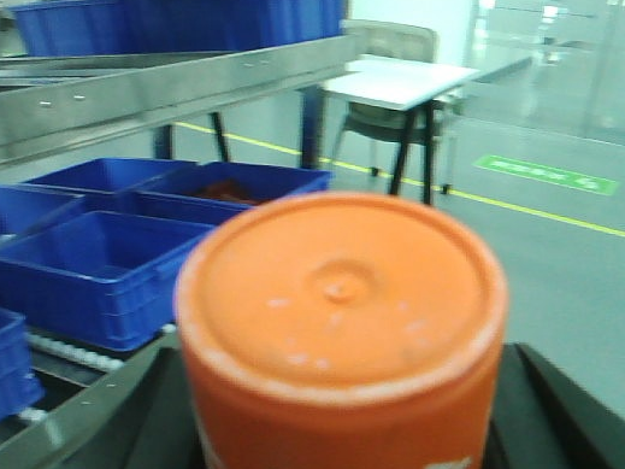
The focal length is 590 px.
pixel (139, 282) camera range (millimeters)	1109
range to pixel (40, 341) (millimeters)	1209
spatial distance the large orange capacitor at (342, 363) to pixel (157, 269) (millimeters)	1102
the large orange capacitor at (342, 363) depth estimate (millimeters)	74
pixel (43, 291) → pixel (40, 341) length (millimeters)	131
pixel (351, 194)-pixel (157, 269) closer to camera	pixel (351, 194)
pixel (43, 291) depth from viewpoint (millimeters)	1141
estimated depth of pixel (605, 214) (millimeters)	4040
